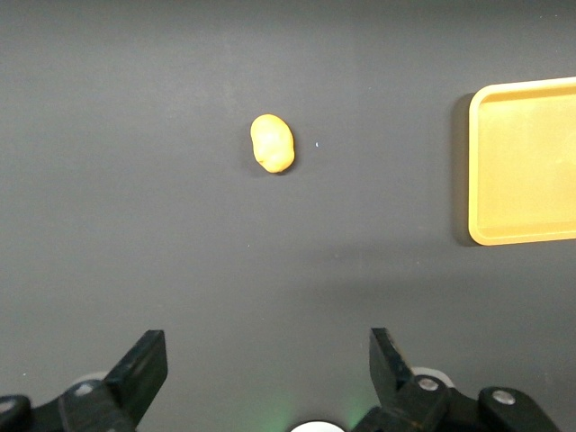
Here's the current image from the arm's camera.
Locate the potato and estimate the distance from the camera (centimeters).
(272, 143), 54.6 cm
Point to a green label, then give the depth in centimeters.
I can't answer that: there isn't a green label in the photo.
